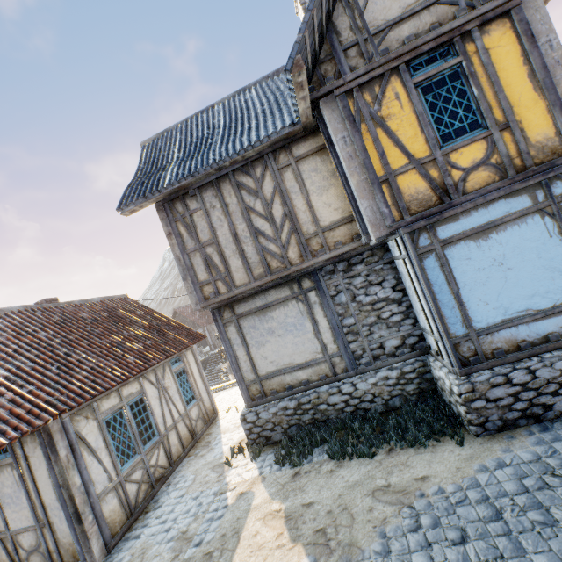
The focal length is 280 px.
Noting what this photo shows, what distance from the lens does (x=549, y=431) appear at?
4.59 meters

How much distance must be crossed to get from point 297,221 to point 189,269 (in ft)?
9.83

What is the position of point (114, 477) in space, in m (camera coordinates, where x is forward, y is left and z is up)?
(6.33, 3.75, -4.42)

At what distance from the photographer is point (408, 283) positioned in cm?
637

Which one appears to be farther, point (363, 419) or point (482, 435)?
point (363, 419)

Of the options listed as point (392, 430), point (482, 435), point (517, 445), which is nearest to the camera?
point (517, 445)

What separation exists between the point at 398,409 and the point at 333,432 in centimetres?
168

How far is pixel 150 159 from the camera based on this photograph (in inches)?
333

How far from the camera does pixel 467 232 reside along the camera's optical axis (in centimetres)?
514

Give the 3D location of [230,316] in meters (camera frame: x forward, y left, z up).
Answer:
(7.71, 1.39, -0.98)

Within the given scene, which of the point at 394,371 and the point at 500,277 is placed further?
the point at 394,371

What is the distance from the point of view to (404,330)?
6883mm

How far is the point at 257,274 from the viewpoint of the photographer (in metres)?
6.92

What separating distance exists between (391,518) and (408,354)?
3.55m

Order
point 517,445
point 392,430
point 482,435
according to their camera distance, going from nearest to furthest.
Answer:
point 517,445 → point 482,435 → point 392,430

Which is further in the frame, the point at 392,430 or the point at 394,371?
the point at 394,371

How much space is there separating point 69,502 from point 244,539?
3593 millimetres

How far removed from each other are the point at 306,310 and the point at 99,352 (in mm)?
6078

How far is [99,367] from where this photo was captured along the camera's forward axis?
24.6ft

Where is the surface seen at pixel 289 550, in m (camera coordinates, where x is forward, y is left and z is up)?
(4.26, -0.13, -4.08)

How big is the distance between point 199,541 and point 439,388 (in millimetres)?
5705

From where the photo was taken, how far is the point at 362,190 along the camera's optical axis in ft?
18.2

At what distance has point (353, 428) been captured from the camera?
641 cm
